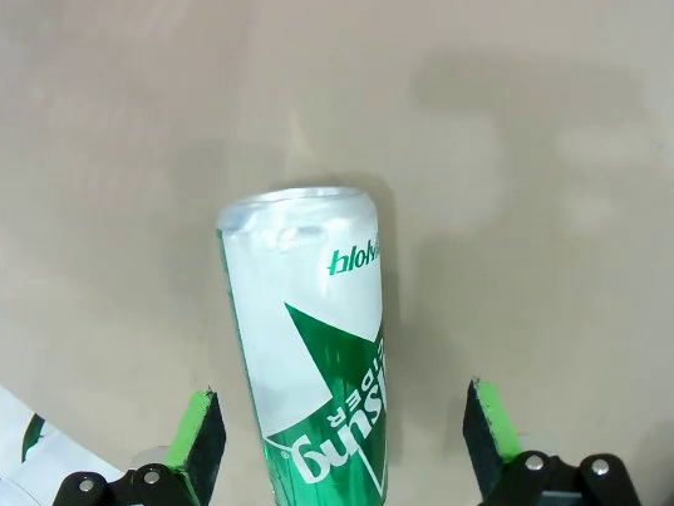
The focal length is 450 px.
Can you tell how far the point at (x=106, y=200) is from the camera, in cm? Leave out the unit.
21.6
Looking at this photo, would you say the point at (x=213, y=214) is nearer to the camera than the point at (x=658, y=80)?
No
Checking: how far is the point at (x=561, y=339) from my camera right now, in cm? Leave out the unit.
16.8
Is distance camera to the point at (x=518, y=231) smaller than 28 cm?
Yes
Between the point at (x=633, y=496) and the point at (x=129, y=422), what's closest to the camera?
point at (x=633, y=496)
how far is the point at (x=106, y=200) from the point at (x=518, y=231) in real life
Report lengths in cm. Leave out the unit.
19.7
Could you work out the distance between the point at (x=561, y=339) and the point at (x=129, y=422), in cm? Leave out the unit.
25.8
